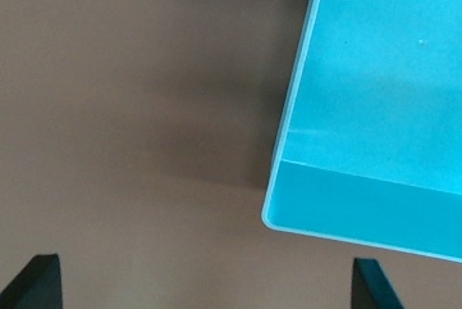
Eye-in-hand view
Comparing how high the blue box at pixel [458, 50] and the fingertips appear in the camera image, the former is higher.
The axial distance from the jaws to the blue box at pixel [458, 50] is 12.1 in.
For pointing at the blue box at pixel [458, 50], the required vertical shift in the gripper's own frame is up.
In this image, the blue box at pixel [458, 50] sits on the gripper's right.
